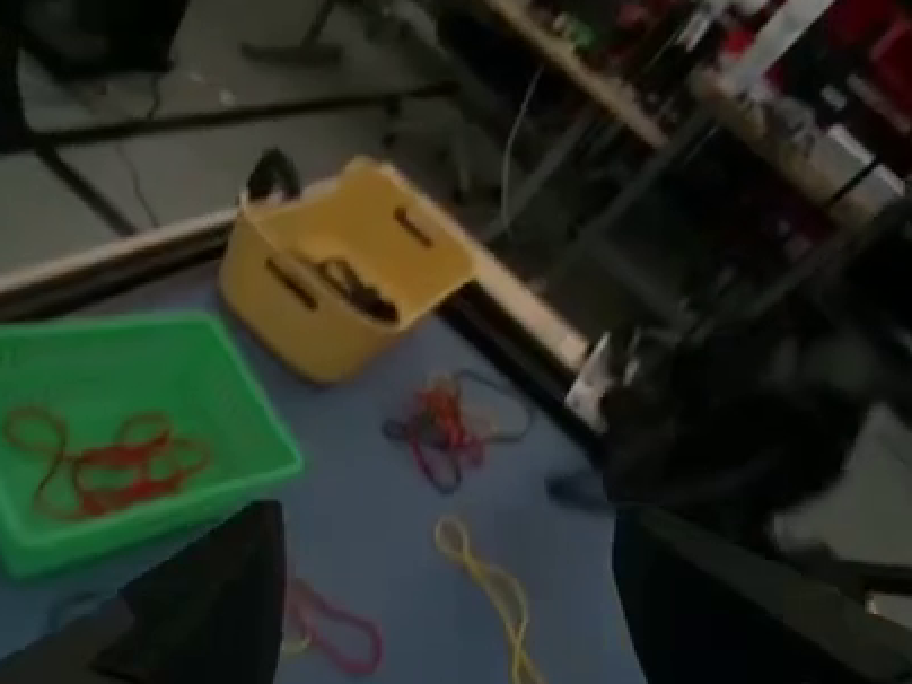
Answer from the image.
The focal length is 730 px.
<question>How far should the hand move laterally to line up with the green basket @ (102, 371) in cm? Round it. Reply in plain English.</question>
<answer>Measured sideways from the fingers, the position of the green basket is 17 centimeters to the left.</answer>
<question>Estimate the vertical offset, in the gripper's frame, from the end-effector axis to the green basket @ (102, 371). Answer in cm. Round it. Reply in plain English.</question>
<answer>The gripper's vertical error to the green basket @ (102, 371), expressed in its own frame, is 6 centimeters down.</answer>
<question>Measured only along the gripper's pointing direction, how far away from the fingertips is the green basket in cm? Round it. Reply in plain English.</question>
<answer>In the gripper's forward direction, the gap from the tips to the green basket measures 28 centimeters.</answer>
